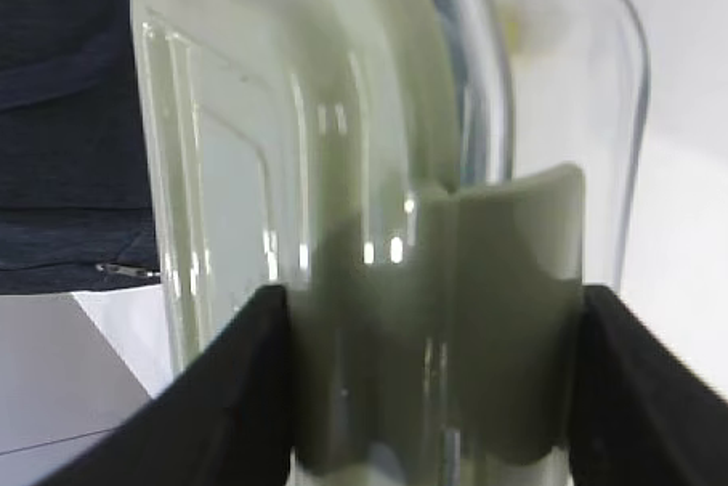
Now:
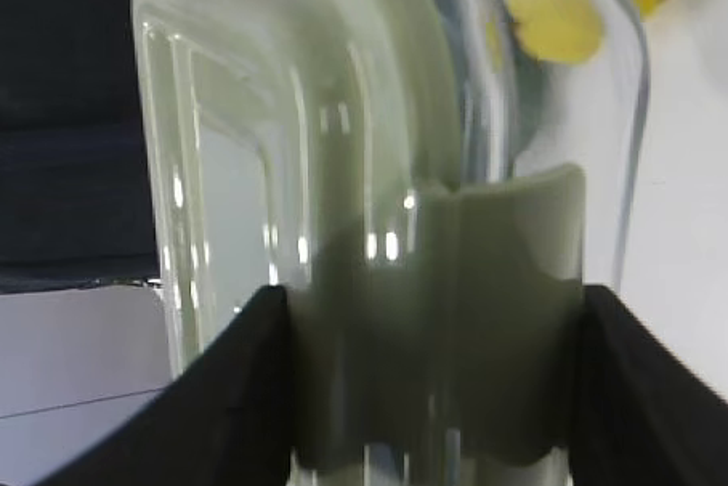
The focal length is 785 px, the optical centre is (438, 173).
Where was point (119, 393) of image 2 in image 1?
[66, 435]
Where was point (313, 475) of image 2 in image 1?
moved
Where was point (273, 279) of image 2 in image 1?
moved
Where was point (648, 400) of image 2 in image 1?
on the gripper
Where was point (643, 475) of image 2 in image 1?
on the gripper
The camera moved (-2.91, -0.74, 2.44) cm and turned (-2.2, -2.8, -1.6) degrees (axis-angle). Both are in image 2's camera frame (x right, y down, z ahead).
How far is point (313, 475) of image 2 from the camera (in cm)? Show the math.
Match in image 1: it moved, so can't triangulate
Depth: about 10.8 cm
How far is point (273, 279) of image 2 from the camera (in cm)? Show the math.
Match in image 1: it moved, so can't triangulate
Depth: about 11.4 cm
